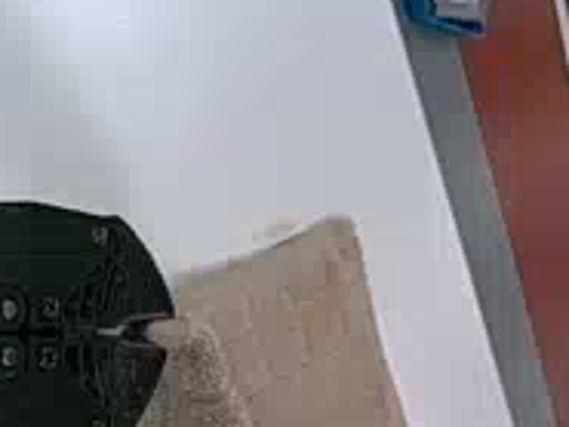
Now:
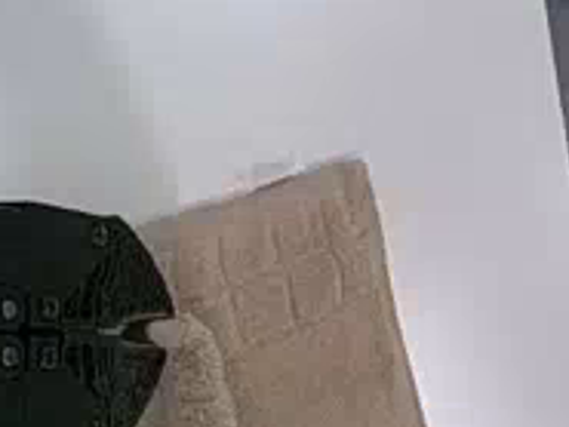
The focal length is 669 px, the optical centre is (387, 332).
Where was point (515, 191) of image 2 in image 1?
[388, 170]
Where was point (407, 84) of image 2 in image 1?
[269, 61]
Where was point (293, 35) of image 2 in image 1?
[147, 6]
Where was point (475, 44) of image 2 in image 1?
[331, 26]
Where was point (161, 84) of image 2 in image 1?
[8, 47]
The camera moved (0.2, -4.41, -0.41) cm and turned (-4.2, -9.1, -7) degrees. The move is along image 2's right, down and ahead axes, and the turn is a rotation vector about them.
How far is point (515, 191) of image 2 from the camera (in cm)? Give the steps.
Same point in image 1: (388, 170)
Lens distortion: small
Without the rotation = (388, 170) rotated by (4.2, 9.1, 7) degrees = (520, 122)
Shift in y = 122 - 191 = -69 px
Pixels from centre = 122 - 332 = -210 px
Depth = (focal length * move down - pixels from centre * move ahead) / shift = (669 * (-4.41) - (-210) * (-0.41)) / (-69) = (-2950.29 - 86.1) / (-69) = -3036.39 / (-69) = 44.0 cm
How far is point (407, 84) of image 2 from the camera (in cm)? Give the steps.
Same point in image 1: (269, 61)
Lens distortion: small
Without the rotation = (269, 61) rotated by (4.2, 9.1, 7) degrees = (412, -1)
Shift in y = -1 - 84 = -85 px
Pixels from centre = -1 - 332 = -333 px
Depth = (focal length * move down - pixels from centre * move ahead) / shift = (669 * (-4.41) - (-333) * (-0.41)) / (-85) = (-2950.29 - 136.53) / (-85) = -3086.82 / (-85) = 36.3 cm
